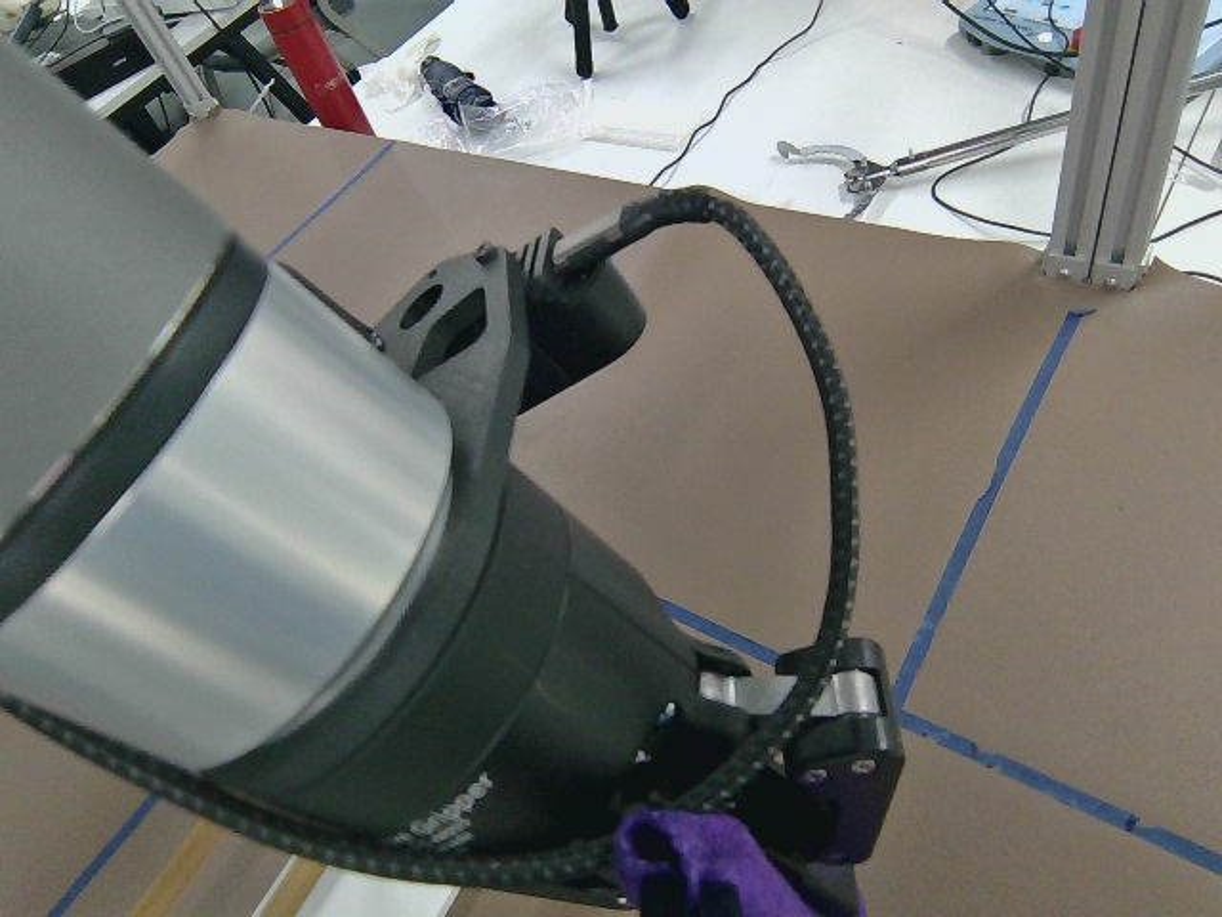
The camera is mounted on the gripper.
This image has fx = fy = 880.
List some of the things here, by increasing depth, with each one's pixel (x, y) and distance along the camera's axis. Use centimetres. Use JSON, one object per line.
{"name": "aluminum profile post", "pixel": [1137, 63], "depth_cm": 53.5}
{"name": "metal reacher grabber", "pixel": [863, 178], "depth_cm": 97.8}
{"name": "red cylinder", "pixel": [314, 48], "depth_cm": 119.3}
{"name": "aluminum profile post", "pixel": [182, 75], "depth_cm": 121.1}
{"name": "clear plastic bag", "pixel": [535, 119], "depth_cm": 125.6}

